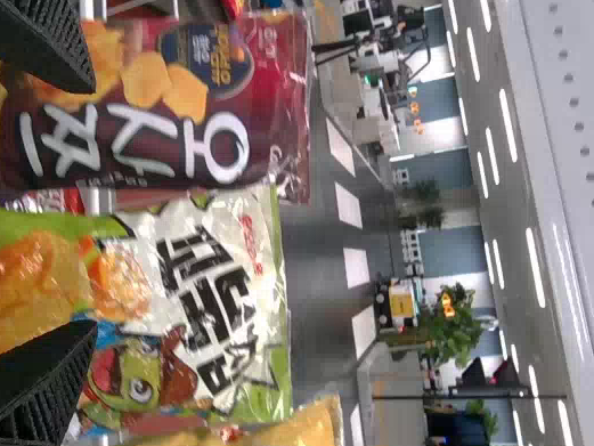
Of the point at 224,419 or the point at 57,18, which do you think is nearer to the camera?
the point at 57,18

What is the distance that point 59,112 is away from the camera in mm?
283

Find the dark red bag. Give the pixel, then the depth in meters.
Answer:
[169, 105], 0.303 meters

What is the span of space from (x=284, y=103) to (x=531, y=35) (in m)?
0.170

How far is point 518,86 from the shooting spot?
28.7cm

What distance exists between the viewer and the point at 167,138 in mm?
301

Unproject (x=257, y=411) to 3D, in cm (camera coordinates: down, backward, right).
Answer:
(12.5, -30.2, -2.7)

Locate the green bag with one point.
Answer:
[180, 311]

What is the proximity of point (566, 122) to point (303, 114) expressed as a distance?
177 mm

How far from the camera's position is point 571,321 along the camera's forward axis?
26.7 centimetres

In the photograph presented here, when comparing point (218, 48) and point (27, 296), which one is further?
point (218, 48)

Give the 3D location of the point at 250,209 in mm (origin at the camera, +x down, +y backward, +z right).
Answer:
(-10, -319, -33)

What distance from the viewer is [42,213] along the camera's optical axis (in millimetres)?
258

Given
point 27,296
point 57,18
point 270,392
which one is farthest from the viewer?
point 270,392

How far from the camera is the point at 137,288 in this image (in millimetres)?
265

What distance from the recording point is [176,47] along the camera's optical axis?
309mm

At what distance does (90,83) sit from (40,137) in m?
0.170

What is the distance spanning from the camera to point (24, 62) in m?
0.124

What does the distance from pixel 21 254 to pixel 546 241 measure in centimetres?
30.4
